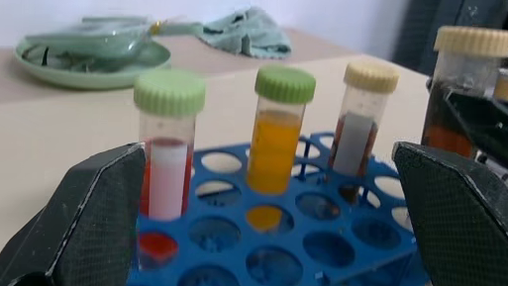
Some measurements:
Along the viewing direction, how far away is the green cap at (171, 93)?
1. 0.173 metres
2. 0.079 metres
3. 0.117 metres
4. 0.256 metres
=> 1.
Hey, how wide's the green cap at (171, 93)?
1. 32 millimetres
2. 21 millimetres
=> 1.
